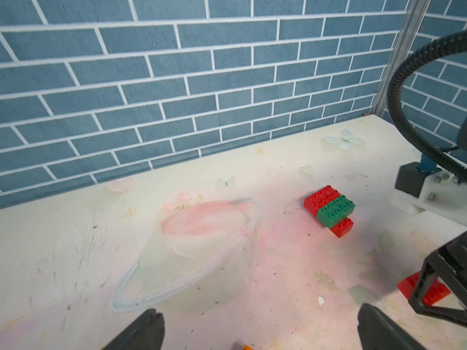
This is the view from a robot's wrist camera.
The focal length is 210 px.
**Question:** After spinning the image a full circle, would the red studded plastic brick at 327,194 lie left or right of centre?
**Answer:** right

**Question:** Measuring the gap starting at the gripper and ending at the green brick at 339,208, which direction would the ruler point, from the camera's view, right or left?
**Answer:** right

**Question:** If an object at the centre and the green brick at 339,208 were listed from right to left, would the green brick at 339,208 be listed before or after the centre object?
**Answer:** before

